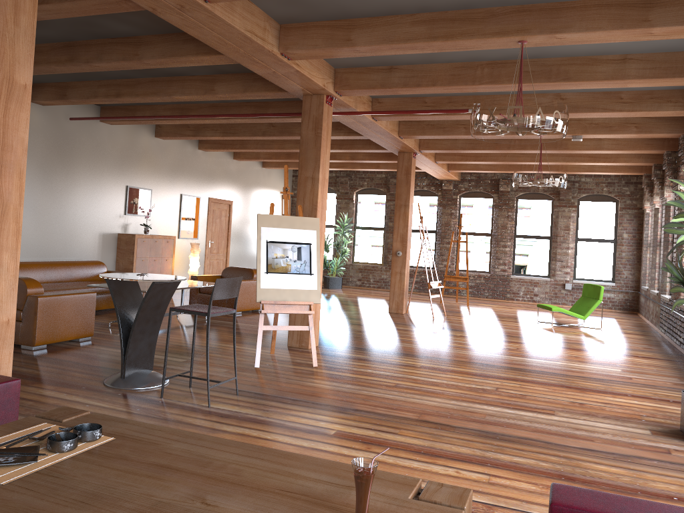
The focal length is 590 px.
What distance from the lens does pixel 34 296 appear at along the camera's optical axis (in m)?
6.13

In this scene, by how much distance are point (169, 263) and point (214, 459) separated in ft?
32.8

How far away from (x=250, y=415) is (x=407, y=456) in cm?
128

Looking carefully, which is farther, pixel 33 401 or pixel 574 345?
pixel 574 345

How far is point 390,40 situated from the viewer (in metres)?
5.34

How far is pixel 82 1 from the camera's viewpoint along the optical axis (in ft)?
15.6

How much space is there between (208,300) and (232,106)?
325 cm

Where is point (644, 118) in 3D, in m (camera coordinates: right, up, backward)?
(4.38, 1.60, -8.55)

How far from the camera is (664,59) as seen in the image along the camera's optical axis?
5866mm

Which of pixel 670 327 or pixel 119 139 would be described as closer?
pixel 670 327

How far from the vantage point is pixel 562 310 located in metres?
10.6

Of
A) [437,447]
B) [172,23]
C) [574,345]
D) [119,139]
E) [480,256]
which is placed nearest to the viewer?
[437,447]

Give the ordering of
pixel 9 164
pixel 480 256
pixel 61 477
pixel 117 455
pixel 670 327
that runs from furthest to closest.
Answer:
pixel 480 256
pixel 670 327
pixel 9 164
pixel 117 455
pixel 61 477

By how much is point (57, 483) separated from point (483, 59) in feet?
19.1

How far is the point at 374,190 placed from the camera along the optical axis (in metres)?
16.8

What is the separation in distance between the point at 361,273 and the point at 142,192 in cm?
714

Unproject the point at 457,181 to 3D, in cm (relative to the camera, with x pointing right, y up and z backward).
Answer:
(307, 127, -1575)

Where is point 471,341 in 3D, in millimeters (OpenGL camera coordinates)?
(1844, -1605, -8442)

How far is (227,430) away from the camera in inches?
158

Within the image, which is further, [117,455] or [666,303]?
[666,303]

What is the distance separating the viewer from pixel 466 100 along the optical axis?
8.01 m

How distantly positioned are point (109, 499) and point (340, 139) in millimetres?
10431

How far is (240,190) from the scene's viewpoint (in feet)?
48.3
